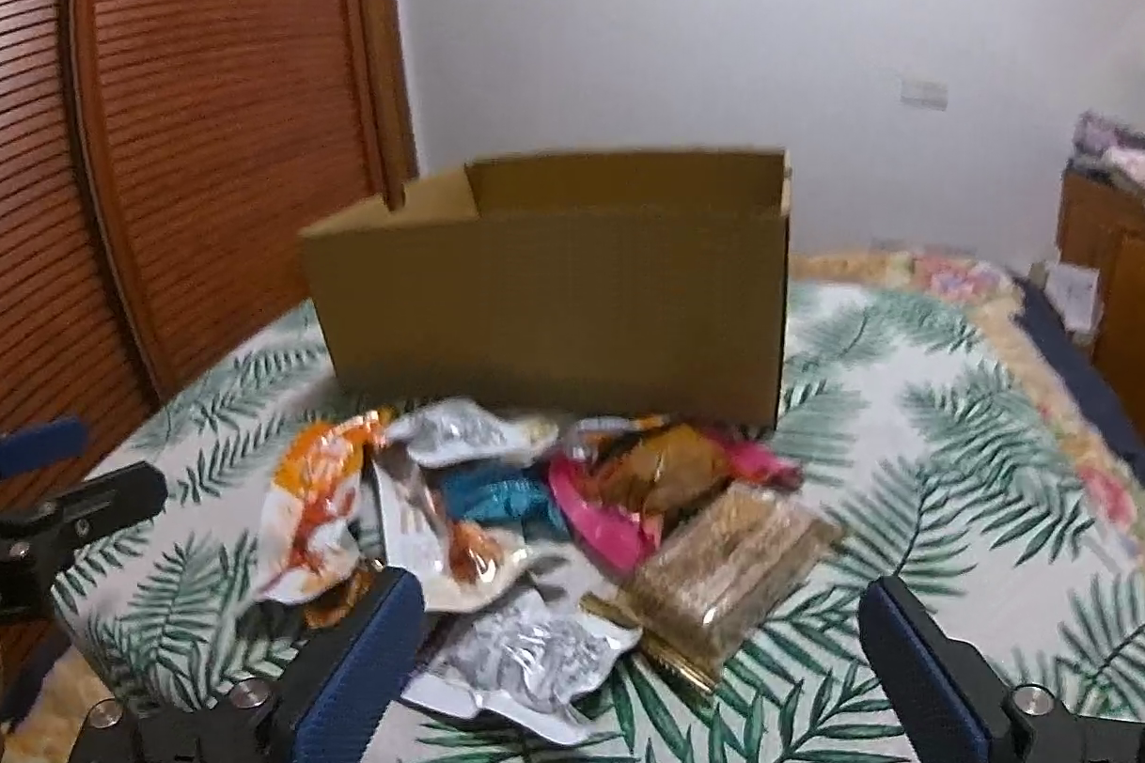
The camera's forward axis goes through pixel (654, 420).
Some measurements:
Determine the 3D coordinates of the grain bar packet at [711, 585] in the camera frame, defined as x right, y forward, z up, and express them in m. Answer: [0.026, 0.207, -0.064]
